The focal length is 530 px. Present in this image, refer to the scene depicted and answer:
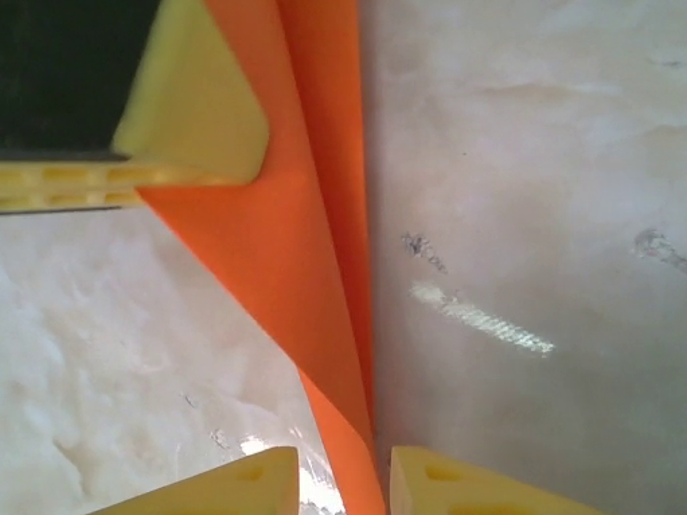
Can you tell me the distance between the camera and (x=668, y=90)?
122mm

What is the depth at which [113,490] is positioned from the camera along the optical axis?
0.17m

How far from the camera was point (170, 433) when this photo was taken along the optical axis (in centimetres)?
16.3

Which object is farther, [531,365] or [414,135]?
[414,135]

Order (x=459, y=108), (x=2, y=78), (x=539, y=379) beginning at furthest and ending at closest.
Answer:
(x=459, y=108) > (x=539, y=379) > (x=2, y=78)

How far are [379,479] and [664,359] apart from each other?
0.233 ft

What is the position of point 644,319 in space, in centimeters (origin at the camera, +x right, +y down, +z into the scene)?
(6.6, 1.4, 11.5)

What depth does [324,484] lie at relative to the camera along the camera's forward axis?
139 millimetres

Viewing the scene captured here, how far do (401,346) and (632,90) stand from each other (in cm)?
8.3

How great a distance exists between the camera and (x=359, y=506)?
0.420ft

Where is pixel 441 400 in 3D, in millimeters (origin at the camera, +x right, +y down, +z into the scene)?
(24, 35, 130)

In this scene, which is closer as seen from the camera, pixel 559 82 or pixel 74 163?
pixel 74 163

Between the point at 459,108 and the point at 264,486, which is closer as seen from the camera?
the point at 264,486

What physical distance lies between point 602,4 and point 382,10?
0.06 m

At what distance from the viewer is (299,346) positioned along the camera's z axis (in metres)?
0.11

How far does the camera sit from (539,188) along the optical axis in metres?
0.13

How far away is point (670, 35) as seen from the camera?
0.12m

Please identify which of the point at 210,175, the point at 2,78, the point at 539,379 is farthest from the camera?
the point at 539,379

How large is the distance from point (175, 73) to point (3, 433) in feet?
0.58

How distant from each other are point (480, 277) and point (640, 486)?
0.185ft

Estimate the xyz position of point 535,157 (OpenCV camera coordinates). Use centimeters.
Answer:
(4.8, -2.5, 13.1)

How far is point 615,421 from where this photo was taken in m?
0.11

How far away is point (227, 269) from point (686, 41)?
11.6 centimetres
